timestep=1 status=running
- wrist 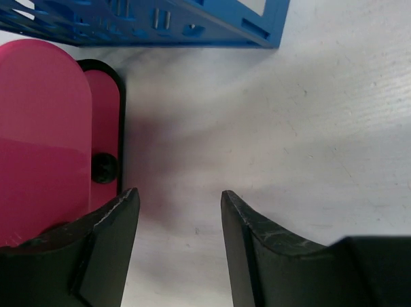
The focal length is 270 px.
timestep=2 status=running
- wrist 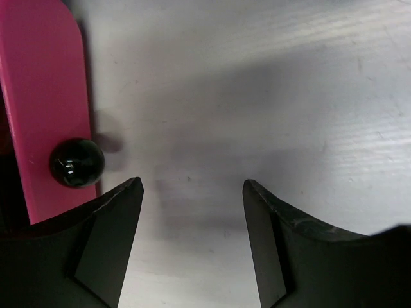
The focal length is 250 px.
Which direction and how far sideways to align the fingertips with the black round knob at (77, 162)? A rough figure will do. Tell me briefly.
Roughly 0.06 meters left for the black round knob at (77, 162).

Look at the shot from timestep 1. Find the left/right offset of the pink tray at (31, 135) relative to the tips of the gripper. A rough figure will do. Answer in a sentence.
It comes to 0.06 meters left.

